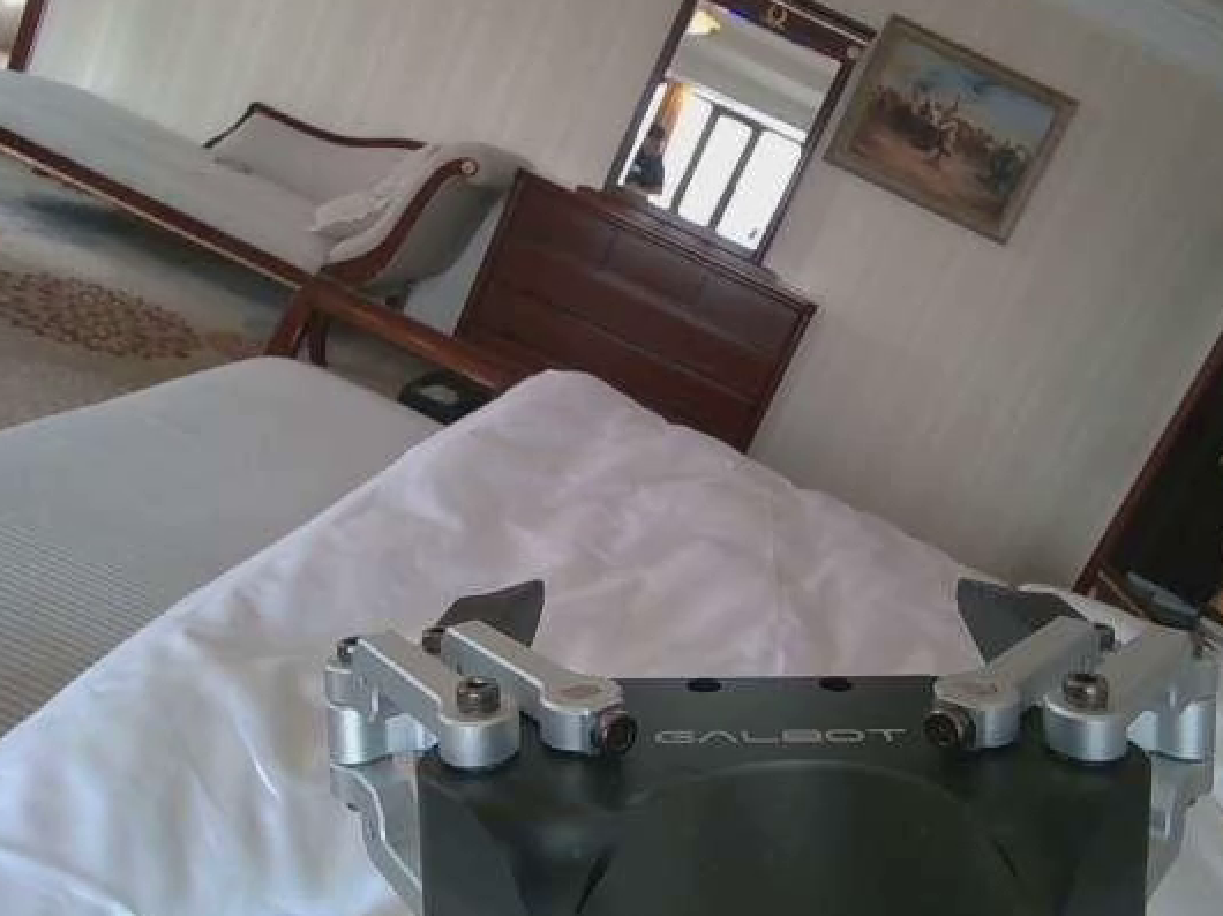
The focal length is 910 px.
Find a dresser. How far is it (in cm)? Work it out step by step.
Location: (594, 287)
Endpoints: (490, 248), (784, 364)
Apparent size = √((784 - 490)² + (364 - 248)²) = 316 px
Physical size ≈ 114.5 cm
Depth = focal length × physical size / apparent size = 910 × 114.5 / 316 = 329.7 cm
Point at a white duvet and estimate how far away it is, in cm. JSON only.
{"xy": [158, 799], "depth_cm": 45.9}
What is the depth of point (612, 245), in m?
3.261
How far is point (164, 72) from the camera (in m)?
3.652
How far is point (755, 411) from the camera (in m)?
3.346
